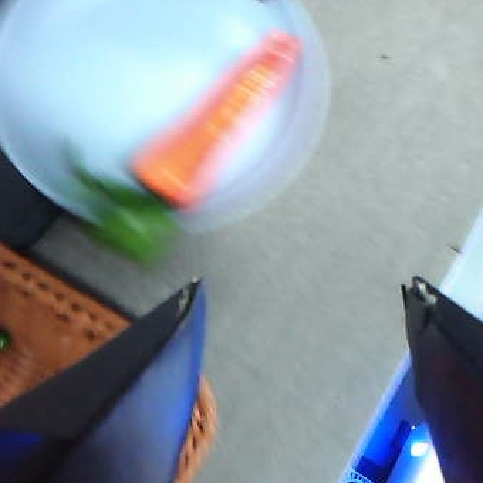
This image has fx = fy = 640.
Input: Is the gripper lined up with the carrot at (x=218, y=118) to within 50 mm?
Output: no
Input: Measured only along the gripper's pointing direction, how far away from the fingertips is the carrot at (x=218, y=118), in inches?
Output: 11.3 in ahead.
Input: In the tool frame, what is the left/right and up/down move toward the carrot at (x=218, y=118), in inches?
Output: It's 2.3 in left and 1.6 in down.
